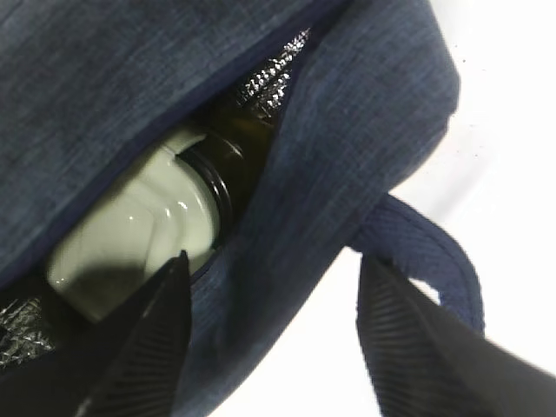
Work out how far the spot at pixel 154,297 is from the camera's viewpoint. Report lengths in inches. I'd estimate 3.6 inches.
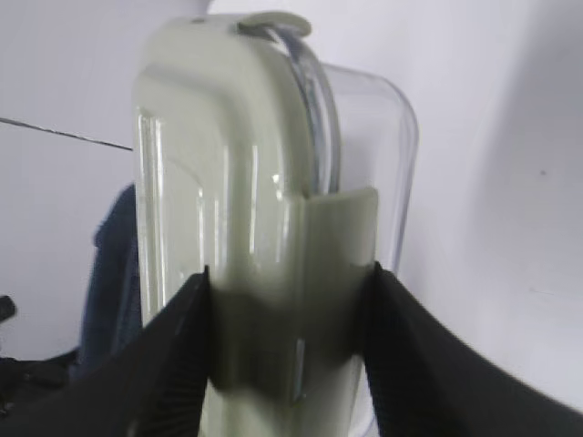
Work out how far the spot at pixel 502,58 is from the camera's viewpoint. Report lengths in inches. I'd estimate 11.5 inches.
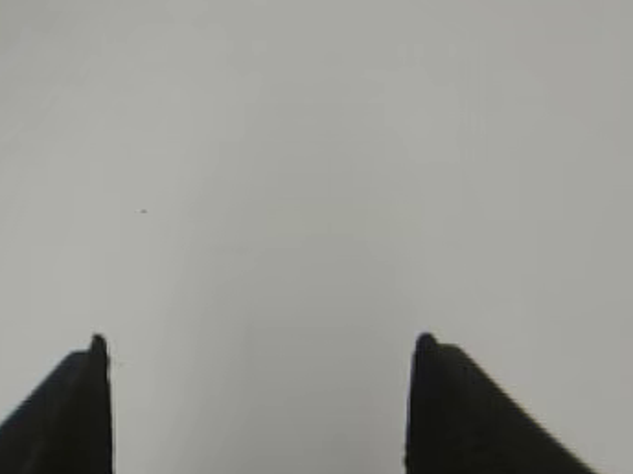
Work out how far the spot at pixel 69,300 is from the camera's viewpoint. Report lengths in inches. I'd estimate 14.5 inches.
